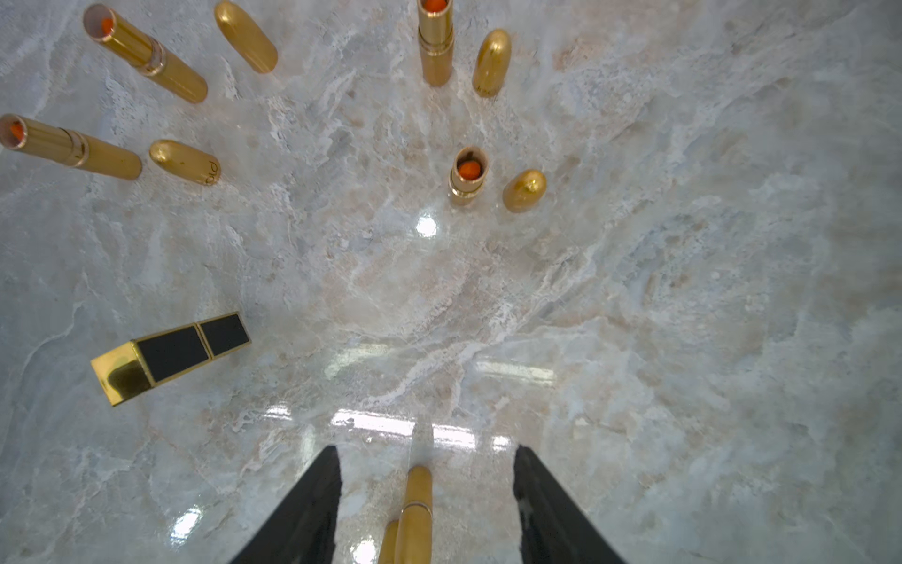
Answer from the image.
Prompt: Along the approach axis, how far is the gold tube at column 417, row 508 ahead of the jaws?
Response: 4.6 centimeters

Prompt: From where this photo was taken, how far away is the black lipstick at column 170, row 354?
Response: 15.7 centimeters

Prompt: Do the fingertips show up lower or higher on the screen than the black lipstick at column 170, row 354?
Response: Lower

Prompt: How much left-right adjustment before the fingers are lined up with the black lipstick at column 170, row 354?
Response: Left by 13.1 centimeters

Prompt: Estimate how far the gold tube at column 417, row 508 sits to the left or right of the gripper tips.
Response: Left by 0.9 centimeters

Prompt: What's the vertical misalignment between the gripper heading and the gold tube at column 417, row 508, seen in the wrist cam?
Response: Down by 10.3 centimeters

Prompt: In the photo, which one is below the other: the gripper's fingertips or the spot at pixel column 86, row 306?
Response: The gripper's fingertips

